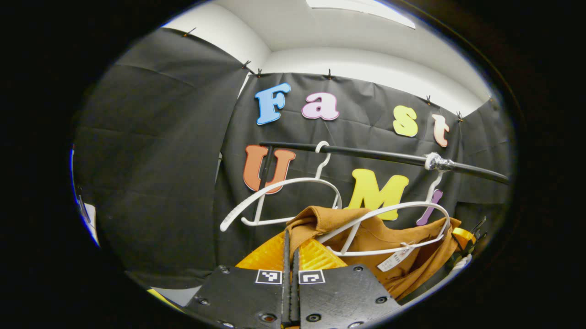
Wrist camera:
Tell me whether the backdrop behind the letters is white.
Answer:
No, the backdrop behind the letters is black.
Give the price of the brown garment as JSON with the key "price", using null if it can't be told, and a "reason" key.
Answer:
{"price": null, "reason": "The photo doesn't show what the garment cost."}
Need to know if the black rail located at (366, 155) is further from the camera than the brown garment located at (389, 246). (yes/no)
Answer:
yes
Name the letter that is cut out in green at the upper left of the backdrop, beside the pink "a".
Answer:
It's a blue "F", not green.
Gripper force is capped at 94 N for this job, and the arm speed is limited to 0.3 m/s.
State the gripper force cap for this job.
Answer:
The gripper force is capped at 94 N.
